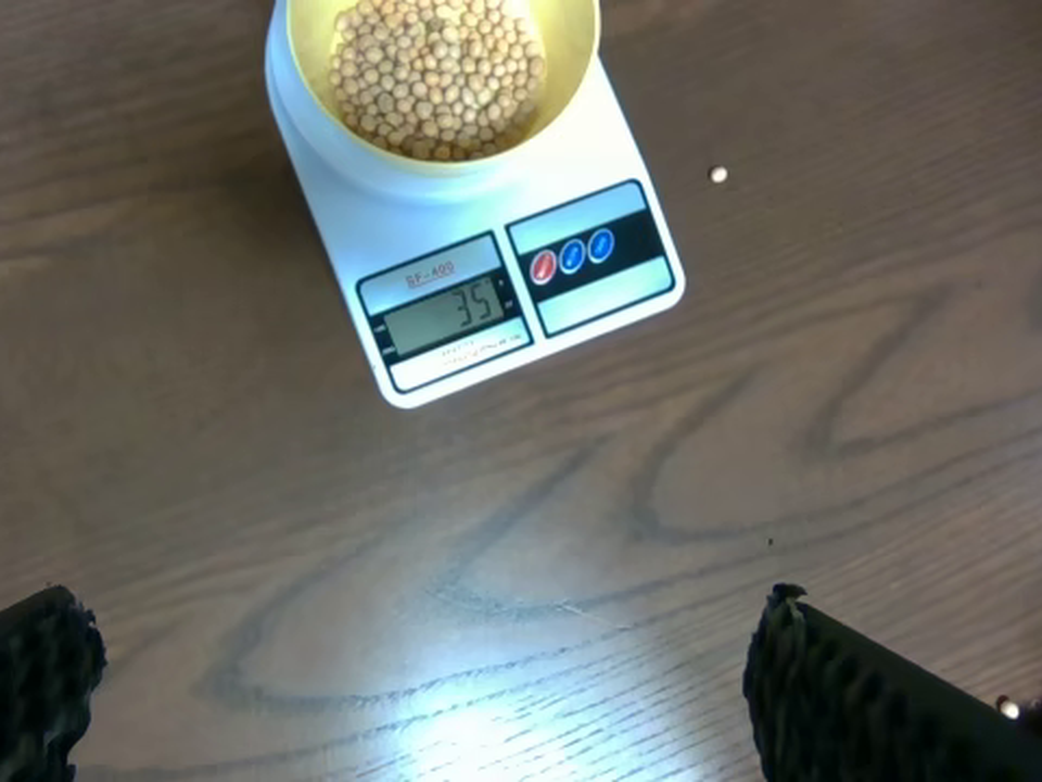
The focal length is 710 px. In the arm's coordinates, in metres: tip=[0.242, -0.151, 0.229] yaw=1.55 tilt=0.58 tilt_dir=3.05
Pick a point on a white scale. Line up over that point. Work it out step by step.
White scale: pixel (509, 261)
Where the gripper would land: (403, 524)
Error right in the image ≈ 0.046 m
Error up in the image ≈ 0.119 m
Image right, in the arm's axes = (cos(yaw), sin(yaw)) = (cos(1.55), sin(1.55)) = (0.021, 1.000)
Image up, in the arm's axes = (-sin(yaw), cos(yaw)) = (-1.000, 0.021)
Move = error right · image right + error up · image up = 0.046 · (0.021, 1.000) + 0.119 · (-1.000, 0.021) = (-0.118, 0.048) m
New position = tip + move = (0.242, -0.151) + (-0.118, 0.048) = (0.124, -0.103) m
Distance to move = √((-0.118)² + 0.048²) = 0.127 m
Lined up before moving (within 0.02 m)? 0.127 ≥ 0.02, so no
